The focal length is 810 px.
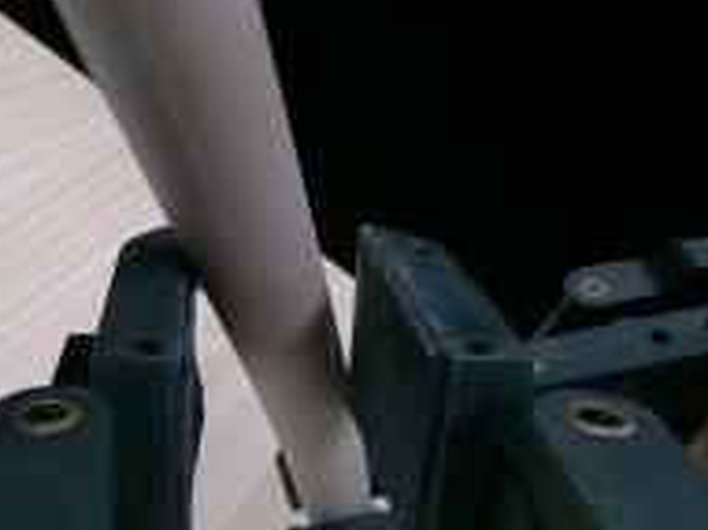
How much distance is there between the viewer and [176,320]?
0.085m

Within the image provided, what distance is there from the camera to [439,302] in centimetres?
9.2

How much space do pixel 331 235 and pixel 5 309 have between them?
1.027m

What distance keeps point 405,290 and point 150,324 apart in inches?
1.17

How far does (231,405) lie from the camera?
0.340m

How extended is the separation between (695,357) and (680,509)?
9.7 cm

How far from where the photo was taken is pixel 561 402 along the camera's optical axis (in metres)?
0.079

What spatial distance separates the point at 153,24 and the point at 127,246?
39mm

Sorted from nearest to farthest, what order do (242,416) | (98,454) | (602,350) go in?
(98,454) → (602,350) → (242,416)

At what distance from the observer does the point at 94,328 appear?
329mm

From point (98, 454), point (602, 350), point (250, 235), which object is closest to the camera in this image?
point (98, 454)

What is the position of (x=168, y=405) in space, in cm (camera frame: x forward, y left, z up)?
(7.8, 1.9, -1.4)

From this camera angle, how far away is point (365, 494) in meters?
0.146

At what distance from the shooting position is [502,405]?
0.269 feet

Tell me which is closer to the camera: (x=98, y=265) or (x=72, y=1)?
(x=72, y=1)

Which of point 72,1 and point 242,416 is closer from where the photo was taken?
point 72,1

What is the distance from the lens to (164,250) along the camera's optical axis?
0.333 ft

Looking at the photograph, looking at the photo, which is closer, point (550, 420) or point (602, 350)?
point (550, 420)

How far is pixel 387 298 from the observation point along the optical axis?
0.098 m

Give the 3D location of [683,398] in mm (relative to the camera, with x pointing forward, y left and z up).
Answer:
(163, -61, -25)

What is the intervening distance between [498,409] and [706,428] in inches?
4.11

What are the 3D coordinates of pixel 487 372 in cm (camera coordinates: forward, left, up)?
(8.1, -1.3, -1.0)
